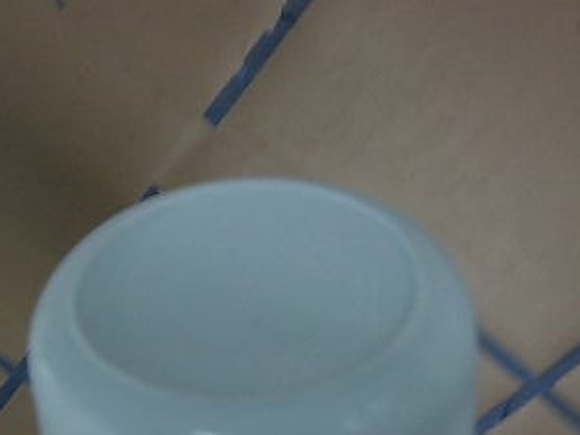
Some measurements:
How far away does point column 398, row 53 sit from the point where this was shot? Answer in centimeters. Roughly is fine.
The range from the camera to point column 398, row 53 is 47 centimeters.
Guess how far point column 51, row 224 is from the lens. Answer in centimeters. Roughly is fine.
Point column 51, row 224 appears at a camera distance of 55 centimeters.
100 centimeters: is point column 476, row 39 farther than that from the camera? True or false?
False
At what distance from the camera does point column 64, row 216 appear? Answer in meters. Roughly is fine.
Point column 64, row 216 is at a depth of 0.55 meters.
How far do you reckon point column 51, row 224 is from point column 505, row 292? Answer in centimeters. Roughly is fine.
The straight-line distance between point column 51, row 224 and point column 505, row 292 is 27 centimeters.
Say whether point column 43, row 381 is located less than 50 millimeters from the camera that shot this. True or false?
False
